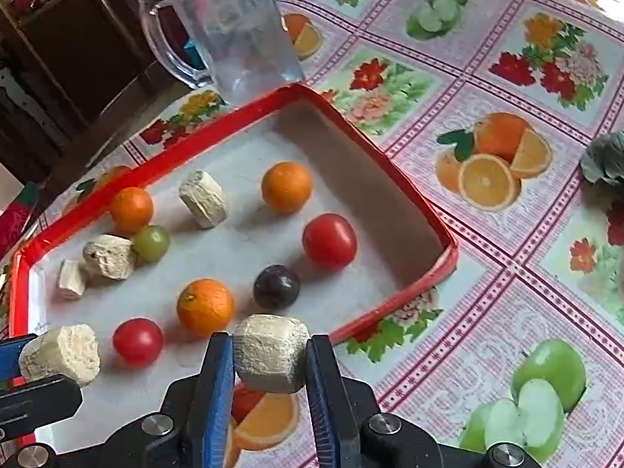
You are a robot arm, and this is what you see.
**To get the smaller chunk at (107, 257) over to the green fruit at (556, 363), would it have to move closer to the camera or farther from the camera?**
Closer

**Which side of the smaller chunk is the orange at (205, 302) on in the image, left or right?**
Right

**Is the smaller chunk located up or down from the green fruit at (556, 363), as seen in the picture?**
Up

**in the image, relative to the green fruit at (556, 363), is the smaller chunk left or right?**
Left

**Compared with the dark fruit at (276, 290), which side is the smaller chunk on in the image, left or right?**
Left

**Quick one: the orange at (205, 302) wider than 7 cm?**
No

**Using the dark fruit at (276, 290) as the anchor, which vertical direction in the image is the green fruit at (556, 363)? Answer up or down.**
Down

